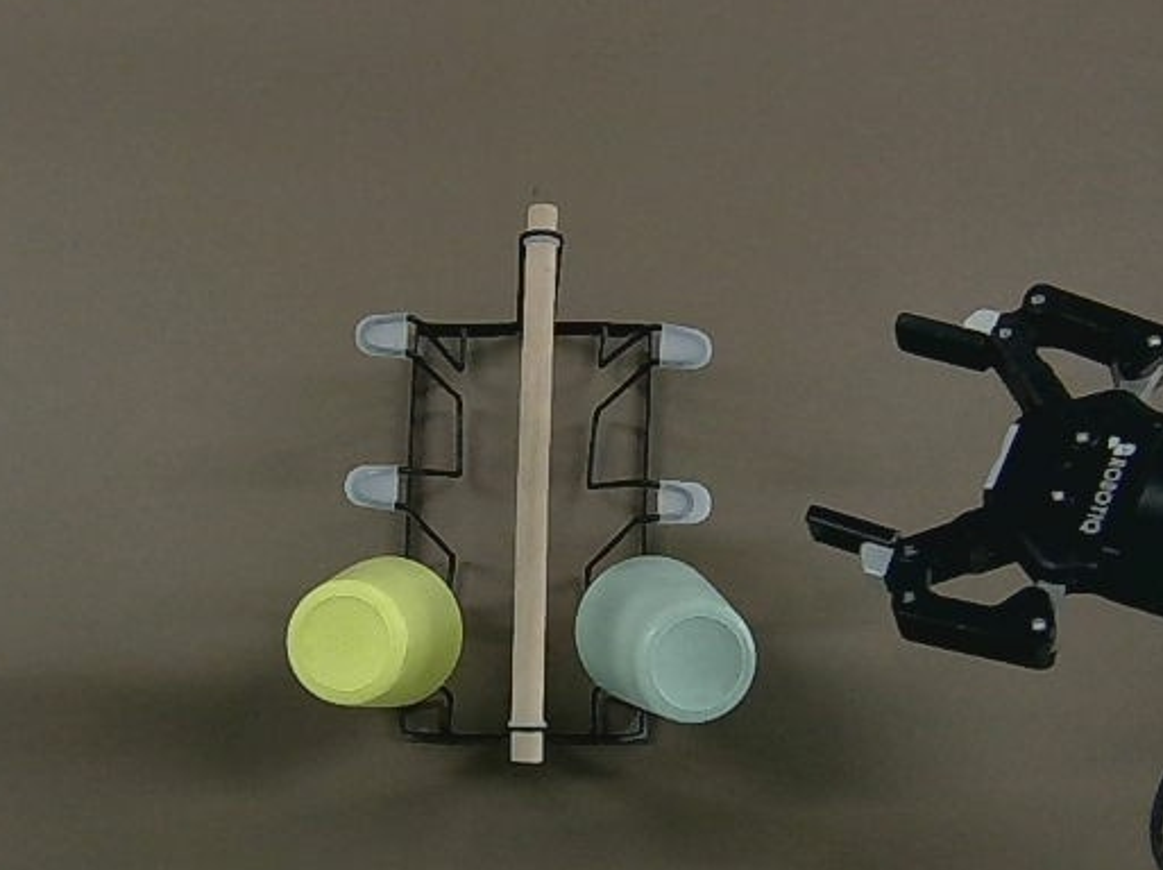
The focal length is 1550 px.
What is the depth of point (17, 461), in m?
0.867
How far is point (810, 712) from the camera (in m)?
0.848
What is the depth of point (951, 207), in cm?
88.2
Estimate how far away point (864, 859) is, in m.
0.839
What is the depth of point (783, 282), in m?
0.876
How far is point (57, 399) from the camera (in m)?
0.871
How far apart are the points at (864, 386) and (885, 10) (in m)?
0.219
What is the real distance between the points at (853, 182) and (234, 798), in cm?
48.8
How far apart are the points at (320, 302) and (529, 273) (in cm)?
21.2
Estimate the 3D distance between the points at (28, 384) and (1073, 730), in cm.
60.9
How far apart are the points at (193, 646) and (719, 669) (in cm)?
30.8
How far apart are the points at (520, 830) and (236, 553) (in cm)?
21.6
